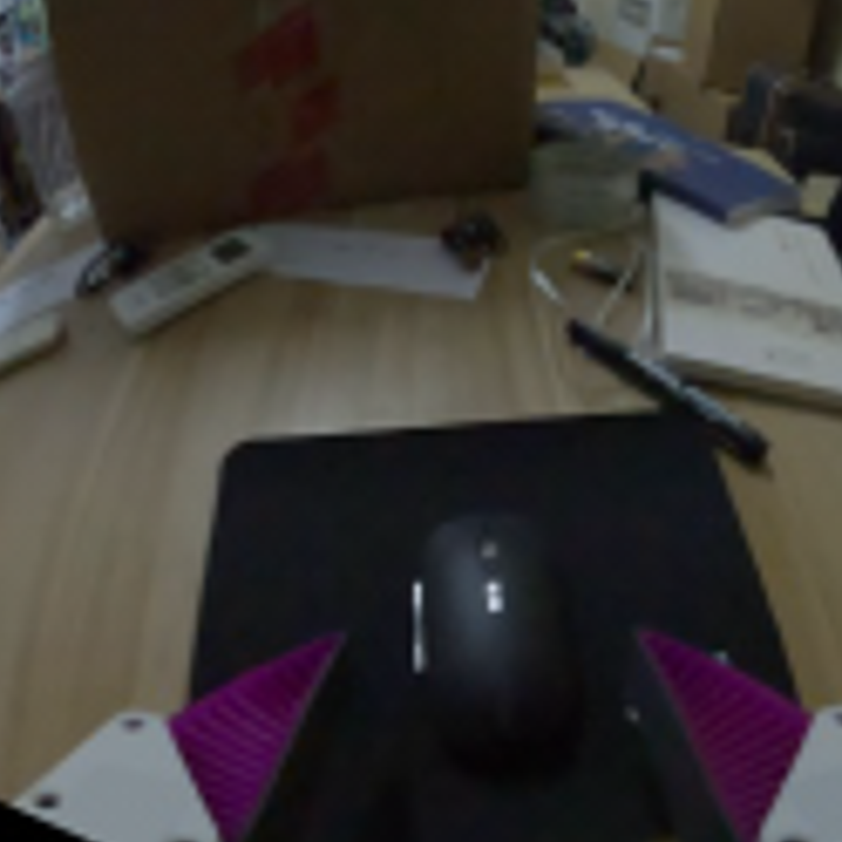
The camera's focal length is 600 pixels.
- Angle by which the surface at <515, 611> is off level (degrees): 9
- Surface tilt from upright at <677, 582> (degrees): 89
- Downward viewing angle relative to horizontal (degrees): 47
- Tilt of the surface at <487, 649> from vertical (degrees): 77
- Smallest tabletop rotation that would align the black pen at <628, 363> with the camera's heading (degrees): 36
